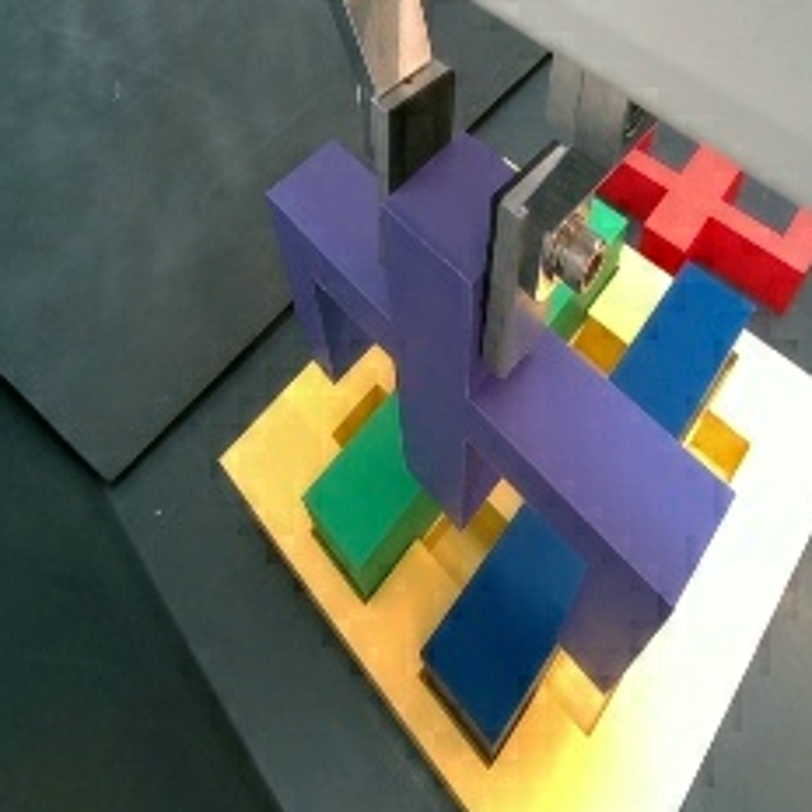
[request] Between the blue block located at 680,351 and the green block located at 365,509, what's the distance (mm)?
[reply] The actual distance between the blue block located at 680,351 and the green block located at 365,509 is close to 157 millimetres.
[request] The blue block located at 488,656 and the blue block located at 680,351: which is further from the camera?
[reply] Measured from the camera, the farther of the blue block located at 488,656 and the blue block located at 680,351 is the blue block located at 680,351.
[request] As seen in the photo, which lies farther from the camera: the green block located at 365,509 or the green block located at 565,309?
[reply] Between the green block located at 365,509 and the green block located at 565,309, the one lying at greater depth is the green block located at 565,309.
